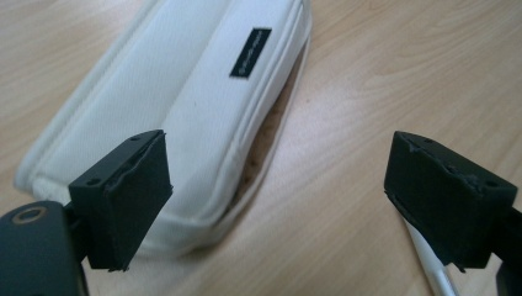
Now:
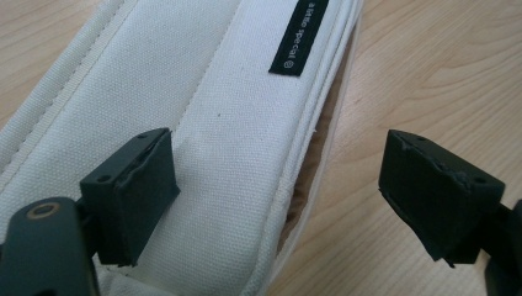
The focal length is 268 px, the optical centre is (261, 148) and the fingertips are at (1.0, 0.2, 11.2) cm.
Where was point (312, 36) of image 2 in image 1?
[257, 53]
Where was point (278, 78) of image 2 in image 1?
[234, 80]
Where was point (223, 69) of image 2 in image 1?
[200, 75]
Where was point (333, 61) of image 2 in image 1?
[274, 69]
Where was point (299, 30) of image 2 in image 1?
[251, 49]
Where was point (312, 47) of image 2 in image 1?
[257, 60]
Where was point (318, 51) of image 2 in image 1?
[262, 62]
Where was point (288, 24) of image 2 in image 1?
[244, 45]
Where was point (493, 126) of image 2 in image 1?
[413, 117]
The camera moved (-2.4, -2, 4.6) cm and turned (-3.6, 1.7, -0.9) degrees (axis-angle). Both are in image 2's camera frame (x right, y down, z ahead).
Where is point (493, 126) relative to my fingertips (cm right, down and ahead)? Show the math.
Match in image 1: (413, 117)
Lens distortion: small
With the camera's turn undone = (413, 117) rotated by (3.6, -1.7, 0.9) degrees = (405, 103)
Parallax in x = 405 - 493 = -88 px
Pixels from centre = 405 - 261 = 144 px
Depth = (focal length · move right - pixels from centre · move ahead) / parallax = (268 · (-2.4) - 144 · 4.6) / (-88) = (-643.2 - 662.4) / (-88) = -1305.6 / (-88) = 14.8 cm
Right of the camera = (x - centre x) · depth / focal length = (493 - 261) · 14.8 / 268 = 12.8 cm
Down from the camera = (y - centre y) · depth / focal length = (126 - 148) · 14.8 / 268 = -1.2 cm
From the fingertips = (right, down, depth) - fingertips = (12.8, -1.2, 14.8) - (1.0, 0.2, 11.2) = (11.8, -1.4, 3.6) cm
Between the fingers? no
